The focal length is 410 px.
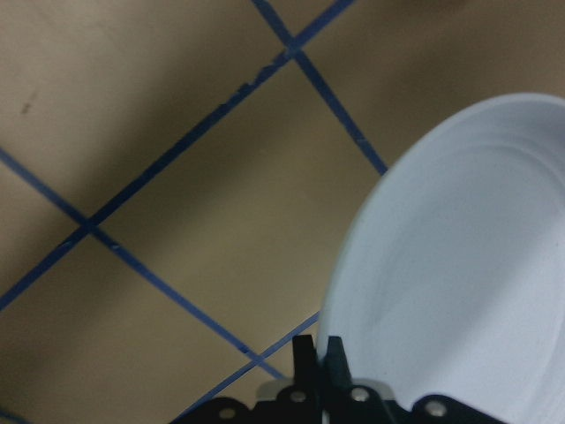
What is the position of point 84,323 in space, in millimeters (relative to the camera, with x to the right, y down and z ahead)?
(-208, 114, 424)

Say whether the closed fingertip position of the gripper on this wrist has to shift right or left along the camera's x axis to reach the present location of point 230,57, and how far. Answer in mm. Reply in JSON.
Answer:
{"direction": "left", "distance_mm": 56}

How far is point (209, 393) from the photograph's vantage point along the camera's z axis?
0.493 metres

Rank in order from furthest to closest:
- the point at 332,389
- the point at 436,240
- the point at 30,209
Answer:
the point at 30,209 → the point at 436,240 → the point at 332,389

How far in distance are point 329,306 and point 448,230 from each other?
73 mm

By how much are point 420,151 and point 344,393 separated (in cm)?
10.1

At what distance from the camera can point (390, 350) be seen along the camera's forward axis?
19.2cm

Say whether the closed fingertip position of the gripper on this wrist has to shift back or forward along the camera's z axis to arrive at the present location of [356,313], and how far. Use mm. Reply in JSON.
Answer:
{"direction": "forward", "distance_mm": 19}

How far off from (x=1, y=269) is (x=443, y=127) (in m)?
0.406

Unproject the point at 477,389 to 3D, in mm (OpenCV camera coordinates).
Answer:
(102, 93, 217)

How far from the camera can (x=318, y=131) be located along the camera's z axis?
37.1 centimetres

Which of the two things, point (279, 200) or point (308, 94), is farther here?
point (279, 200)

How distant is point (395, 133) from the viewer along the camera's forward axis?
382mm

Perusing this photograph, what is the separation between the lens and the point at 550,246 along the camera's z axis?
0.222 m

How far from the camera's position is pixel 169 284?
0.419 metres

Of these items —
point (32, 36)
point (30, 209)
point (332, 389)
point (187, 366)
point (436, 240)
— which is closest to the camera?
point (332, 389)

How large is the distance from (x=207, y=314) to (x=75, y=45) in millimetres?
282

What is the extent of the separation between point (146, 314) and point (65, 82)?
23.7cm

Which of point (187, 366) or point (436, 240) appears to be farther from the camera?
point (187, 366)

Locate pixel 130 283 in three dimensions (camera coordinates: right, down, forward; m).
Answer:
(-0.155, 0.070, 0.412)

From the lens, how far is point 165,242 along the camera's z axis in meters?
0.398

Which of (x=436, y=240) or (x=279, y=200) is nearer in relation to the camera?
(x=436, y=240)

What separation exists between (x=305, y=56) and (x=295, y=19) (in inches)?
1.13

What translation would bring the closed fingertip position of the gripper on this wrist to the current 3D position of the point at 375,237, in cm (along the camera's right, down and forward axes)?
(2.6, -4.7, 1.3)

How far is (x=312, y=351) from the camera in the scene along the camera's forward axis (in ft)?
0.470

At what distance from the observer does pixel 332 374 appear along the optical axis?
12.7 cm

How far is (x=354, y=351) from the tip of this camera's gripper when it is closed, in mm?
28
